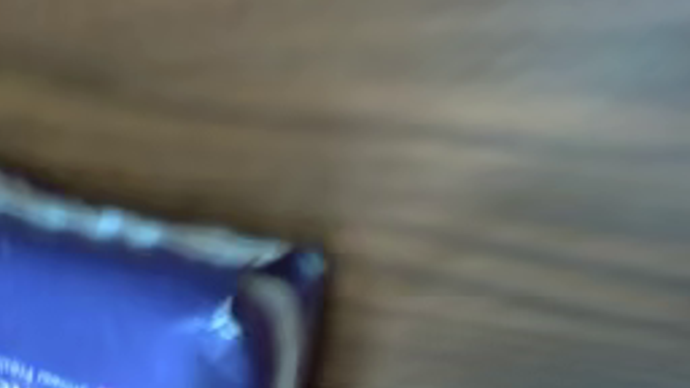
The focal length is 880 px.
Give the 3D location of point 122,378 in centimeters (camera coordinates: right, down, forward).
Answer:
(-4.3, 3.6, 16.4)

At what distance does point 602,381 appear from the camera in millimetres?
181

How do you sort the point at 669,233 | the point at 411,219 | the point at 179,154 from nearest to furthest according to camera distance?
1. the point at 669,233
2. the point at 411,219
3. the point at 179,154

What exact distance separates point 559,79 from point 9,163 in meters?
0.15

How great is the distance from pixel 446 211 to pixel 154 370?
70 millimetres

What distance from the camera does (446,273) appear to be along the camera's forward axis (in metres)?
0.19

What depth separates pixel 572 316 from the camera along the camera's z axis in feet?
0.60

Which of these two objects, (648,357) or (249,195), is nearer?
(648,357)

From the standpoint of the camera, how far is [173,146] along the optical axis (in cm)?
21.8

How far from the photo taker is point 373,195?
0.20m

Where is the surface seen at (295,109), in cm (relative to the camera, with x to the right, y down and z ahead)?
(-1.2, -1.9, 20.3)

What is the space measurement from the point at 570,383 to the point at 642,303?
0.073 ft

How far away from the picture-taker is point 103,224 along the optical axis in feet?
0.62

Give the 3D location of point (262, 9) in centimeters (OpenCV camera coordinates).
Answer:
(-1.9, -4.2, 20.4)

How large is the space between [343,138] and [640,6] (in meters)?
0.06

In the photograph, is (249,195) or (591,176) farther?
(249,195)

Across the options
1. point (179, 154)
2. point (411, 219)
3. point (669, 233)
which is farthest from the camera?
point (179, 154)

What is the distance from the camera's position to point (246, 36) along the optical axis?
8.11 inches

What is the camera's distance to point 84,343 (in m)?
0.17

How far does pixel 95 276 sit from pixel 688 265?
113 mm

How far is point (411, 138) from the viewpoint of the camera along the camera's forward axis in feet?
0.63

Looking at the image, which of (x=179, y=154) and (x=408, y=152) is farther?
(x=179, y=154)
